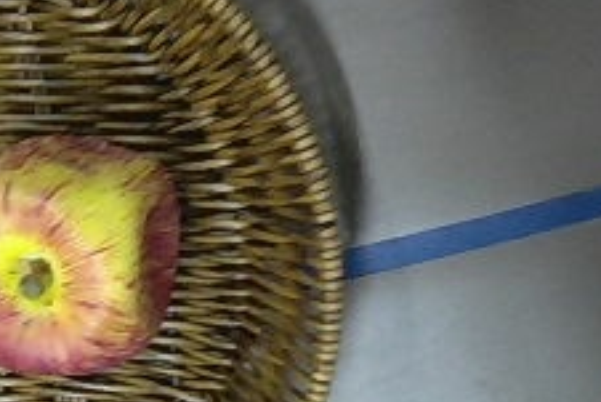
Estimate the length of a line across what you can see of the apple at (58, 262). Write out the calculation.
Physical size ≈ 6.6 cm
Edges: (58, 137), (58, 374)
Size in the image = 374 - 137 = 237 px
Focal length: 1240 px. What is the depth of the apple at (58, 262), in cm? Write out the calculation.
Distance from the camera = focal length × physical size / size in the image = 1240 × 6.6 / 237 = 34.5 cm
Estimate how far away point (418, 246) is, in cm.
39.9
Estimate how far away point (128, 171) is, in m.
0.344
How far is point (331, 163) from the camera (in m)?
0.395
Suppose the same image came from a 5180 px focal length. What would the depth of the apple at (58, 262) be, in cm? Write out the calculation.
Distance from the camera = focal length × physical size / size in the image = 5180 × 6.6 / 237 = 144.3 cm
